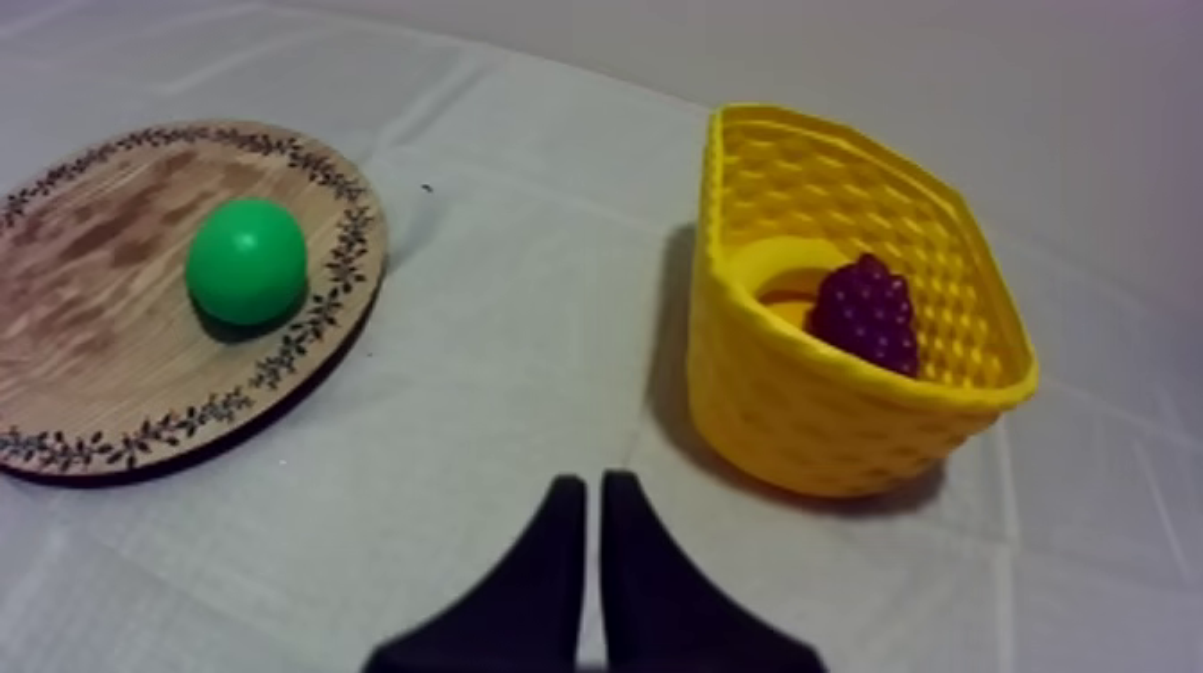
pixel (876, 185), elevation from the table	76mm
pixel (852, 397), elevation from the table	87mm
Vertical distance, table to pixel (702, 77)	27mm
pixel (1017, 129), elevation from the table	98mm
